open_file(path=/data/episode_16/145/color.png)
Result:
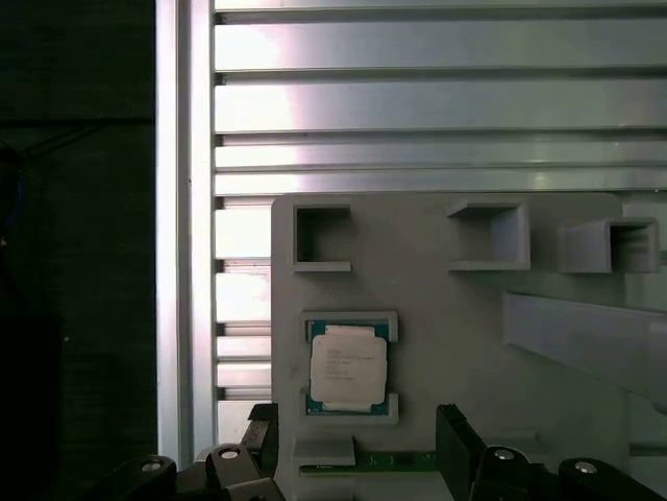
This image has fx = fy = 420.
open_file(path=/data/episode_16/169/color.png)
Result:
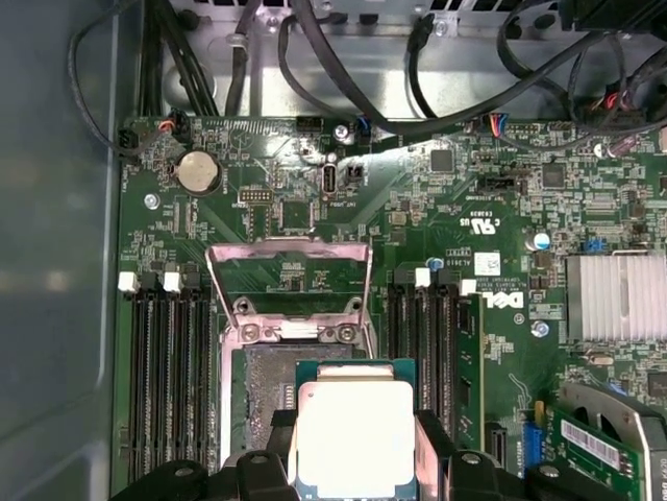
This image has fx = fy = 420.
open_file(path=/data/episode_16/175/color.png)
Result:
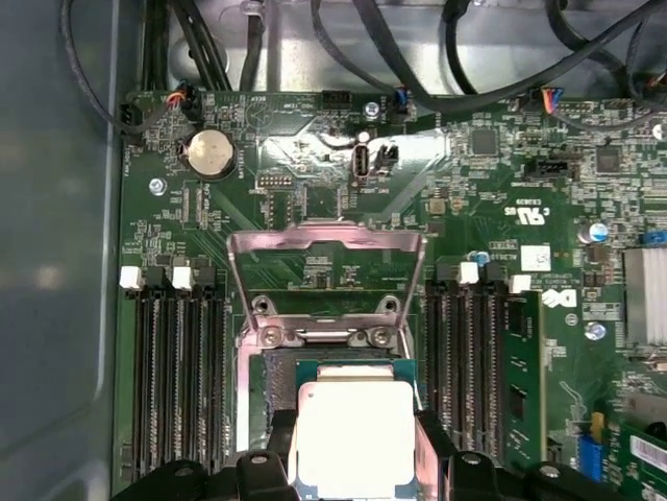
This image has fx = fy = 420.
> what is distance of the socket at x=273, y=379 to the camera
The depth is 6.8 inches.
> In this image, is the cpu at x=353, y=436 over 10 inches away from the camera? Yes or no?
No
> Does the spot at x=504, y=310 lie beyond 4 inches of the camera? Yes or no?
Yes
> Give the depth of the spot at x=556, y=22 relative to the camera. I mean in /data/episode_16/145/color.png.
About 10.4 inches.
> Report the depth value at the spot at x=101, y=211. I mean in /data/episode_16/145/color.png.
The depth is 44.0 inches.
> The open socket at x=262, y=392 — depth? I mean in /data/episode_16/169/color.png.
That's 7.7 inches.
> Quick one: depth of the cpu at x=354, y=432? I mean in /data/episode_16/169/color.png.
Roughly 5.8 inches from the viewpoint.
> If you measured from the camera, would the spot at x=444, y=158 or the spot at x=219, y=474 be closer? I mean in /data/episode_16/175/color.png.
The spot at x=219, y=474 is in front.
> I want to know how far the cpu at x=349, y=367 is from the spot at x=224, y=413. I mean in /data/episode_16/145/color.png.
About 3.5 inches apart.
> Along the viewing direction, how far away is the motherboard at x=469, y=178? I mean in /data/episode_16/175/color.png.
About 7.3 inches.
